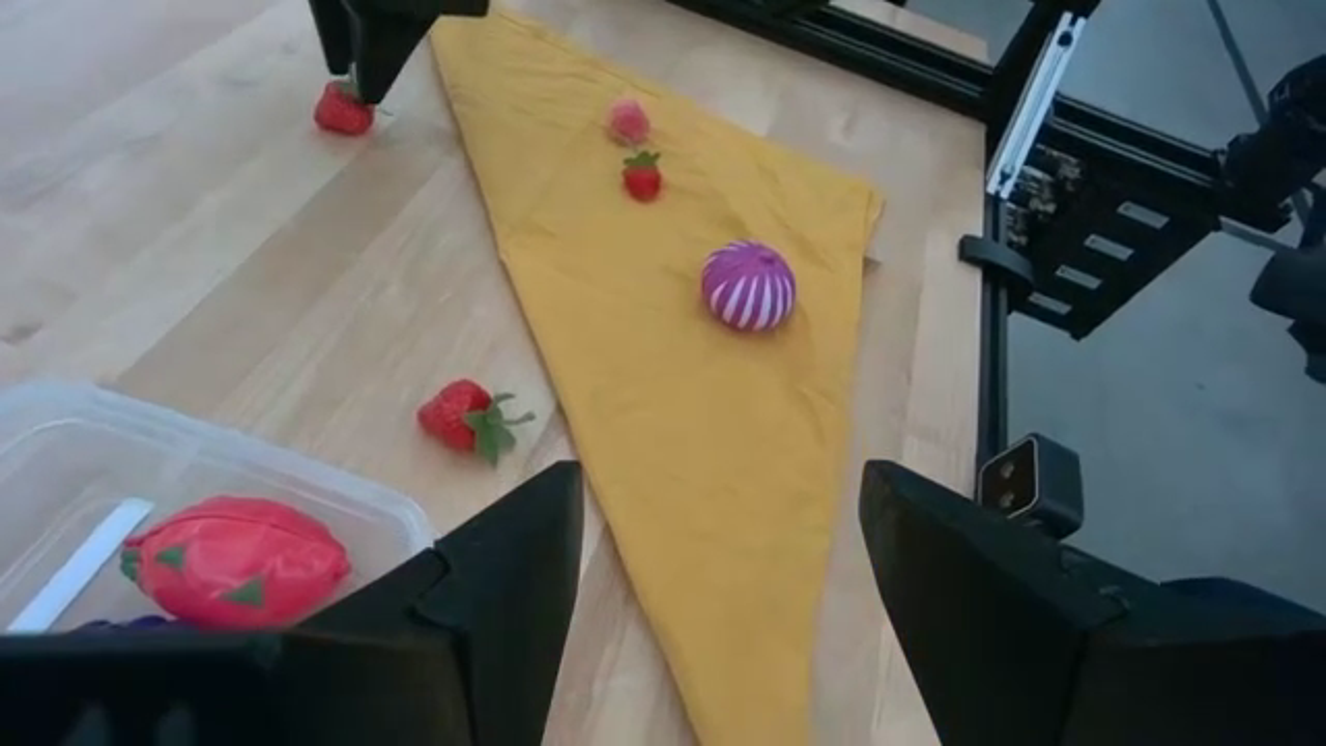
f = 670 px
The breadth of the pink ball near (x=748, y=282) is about 5.2cm.
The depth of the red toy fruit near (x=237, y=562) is 22.9cm.
